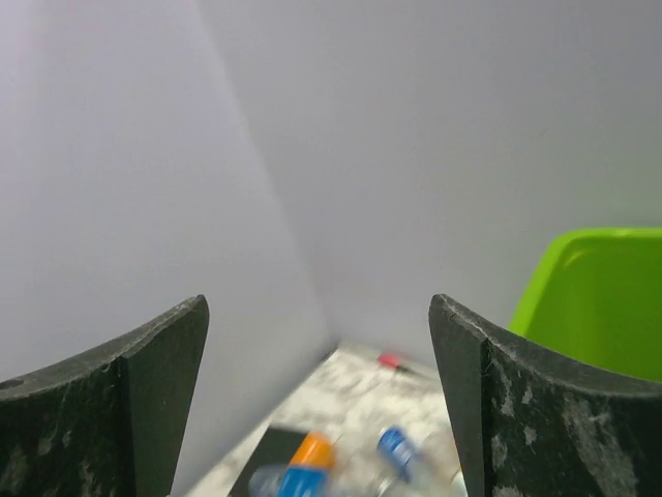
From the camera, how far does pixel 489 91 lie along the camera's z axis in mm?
499

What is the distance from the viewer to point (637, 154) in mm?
432

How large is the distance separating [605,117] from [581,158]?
0.052m

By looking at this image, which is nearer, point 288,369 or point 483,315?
point 483,315

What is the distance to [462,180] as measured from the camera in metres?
0.590

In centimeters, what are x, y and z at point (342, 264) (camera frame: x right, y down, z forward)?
(1.9, 2.8, 89.1)

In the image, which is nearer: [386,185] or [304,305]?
[386,185]

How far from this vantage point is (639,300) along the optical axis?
1.538ft

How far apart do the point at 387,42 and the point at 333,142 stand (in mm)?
204

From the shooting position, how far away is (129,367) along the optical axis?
92 mm

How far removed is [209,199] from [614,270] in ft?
2.231

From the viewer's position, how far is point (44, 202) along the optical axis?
24.10 inches

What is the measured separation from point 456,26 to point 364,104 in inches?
7.20

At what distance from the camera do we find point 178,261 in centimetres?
77.1

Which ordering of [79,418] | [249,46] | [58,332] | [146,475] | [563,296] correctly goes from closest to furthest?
1. [79,418]
2. [146,475]
3. [563,296]
4. [58,332]
5. [249,46]

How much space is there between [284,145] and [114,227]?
0.348 metres

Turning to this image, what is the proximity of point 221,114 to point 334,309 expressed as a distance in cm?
51.5

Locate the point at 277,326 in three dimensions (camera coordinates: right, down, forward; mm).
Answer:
(-133, 176, 954)

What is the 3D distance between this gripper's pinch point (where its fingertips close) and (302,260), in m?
0.843

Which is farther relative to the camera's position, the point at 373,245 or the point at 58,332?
the point at 373,245

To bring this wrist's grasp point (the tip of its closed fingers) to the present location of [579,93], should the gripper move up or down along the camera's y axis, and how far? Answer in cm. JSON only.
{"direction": "up", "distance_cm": 19.2}

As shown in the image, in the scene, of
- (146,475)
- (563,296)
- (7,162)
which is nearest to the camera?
(146,475)

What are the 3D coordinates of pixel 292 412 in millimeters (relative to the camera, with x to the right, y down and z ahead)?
(-92, 353, 886)

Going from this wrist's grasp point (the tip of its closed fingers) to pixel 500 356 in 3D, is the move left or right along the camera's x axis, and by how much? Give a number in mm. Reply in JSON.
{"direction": "right", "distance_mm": 42}

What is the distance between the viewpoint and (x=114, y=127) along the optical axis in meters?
0.674

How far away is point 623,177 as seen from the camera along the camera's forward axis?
17.81 inches

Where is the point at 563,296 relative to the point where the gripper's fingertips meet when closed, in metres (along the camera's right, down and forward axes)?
(0.272, 0.033, 0.319)
